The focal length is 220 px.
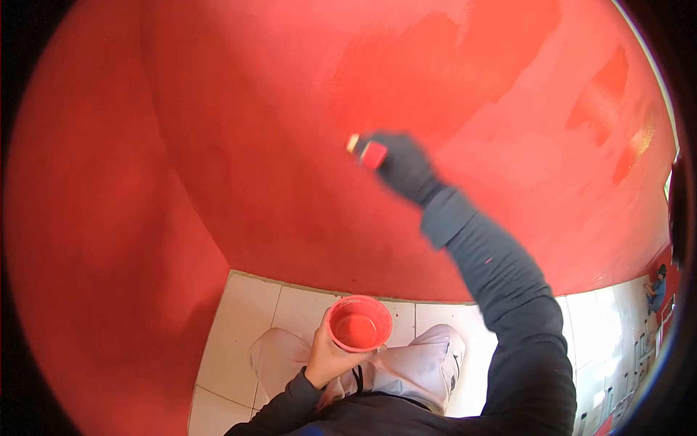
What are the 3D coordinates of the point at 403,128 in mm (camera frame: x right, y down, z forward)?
(106, -153, 375)

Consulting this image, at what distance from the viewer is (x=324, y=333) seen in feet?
0.962

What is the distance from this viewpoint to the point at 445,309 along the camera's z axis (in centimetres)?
87.7

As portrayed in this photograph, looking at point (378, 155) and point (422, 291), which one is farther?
point (422, 291)

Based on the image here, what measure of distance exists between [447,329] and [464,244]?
0.466 m

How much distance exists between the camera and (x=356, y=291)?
0.870 m

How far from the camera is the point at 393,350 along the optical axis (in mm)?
529

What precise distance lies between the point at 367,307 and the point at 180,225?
600 mm

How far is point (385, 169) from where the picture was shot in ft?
0.961

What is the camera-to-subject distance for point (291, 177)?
50.7 centimetres

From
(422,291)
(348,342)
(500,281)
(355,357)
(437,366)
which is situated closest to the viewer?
(500,281)

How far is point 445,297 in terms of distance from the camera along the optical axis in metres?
0.856

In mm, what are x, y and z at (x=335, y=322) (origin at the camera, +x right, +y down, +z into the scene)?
(-15, 164, 309)

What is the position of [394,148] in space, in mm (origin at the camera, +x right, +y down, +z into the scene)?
(66, -86, 283)

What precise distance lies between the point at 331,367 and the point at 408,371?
13.11 inches

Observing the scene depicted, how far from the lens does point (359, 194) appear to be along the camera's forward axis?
0.498 metres

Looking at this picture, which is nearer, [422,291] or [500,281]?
[500,281]

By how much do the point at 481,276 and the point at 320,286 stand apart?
0.728 meters

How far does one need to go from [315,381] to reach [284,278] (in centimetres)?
66.0

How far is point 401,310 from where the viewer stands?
87.9cm

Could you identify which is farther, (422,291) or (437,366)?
(422,291)

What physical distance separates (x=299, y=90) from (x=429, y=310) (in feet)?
3.114

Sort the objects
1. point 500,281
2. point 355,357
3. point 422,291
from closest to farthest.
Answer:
point 500,281 < point 355,357 < point 422,291
